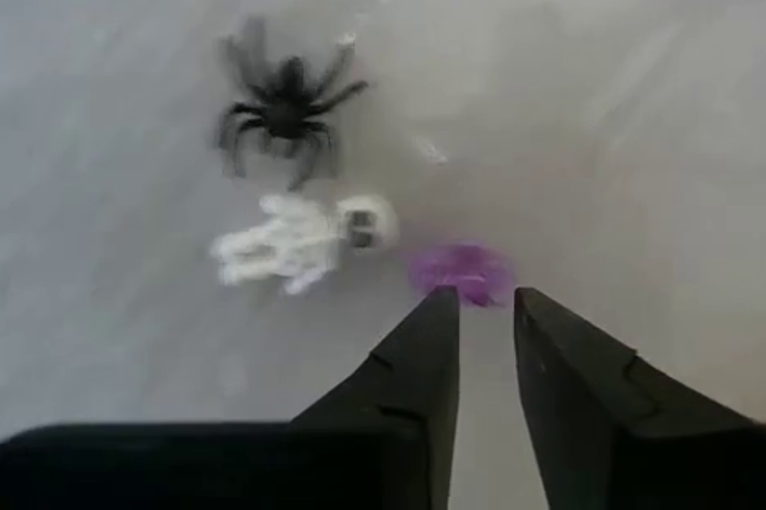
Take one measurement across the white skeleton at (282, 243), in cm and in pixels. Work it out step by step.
Actual size ≈ 3.4 cm
Edge pixels: (214, 242), (388, 246)
Size in pixels = √((388 − 214)² + (246 − 242)²) = 174 px
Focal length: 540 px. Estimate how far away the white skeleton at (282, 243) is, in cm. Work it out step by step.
Depth = focal length × actual size / size in pixels = 540 × 3.4 / 174 = 10.6 cm
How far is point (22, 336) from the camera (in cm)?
10.5
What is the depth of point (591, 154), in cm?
12.5
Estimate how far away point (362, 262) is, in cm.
11.7
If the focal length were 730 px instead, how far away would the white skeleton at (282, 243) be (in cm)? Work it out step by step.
Depth = focal length × actual size / size in pixels = 730 × 3.4 / 174 = 14.3 cm
